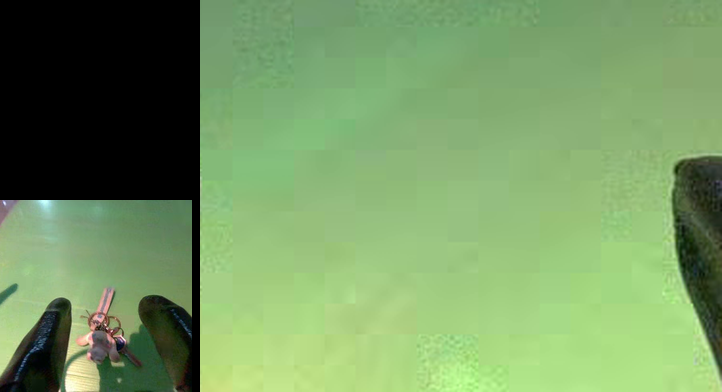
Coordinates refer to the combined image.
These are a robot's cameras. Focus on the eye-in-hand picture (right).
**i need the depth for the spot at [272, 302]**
363 mm

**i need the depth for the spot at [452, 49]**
491 mm

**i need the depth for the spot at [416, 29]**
507 mm

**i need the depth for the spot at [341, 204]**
403 mm

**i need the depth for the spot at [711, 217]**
96 mm

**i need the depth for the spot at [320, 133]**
441 mm

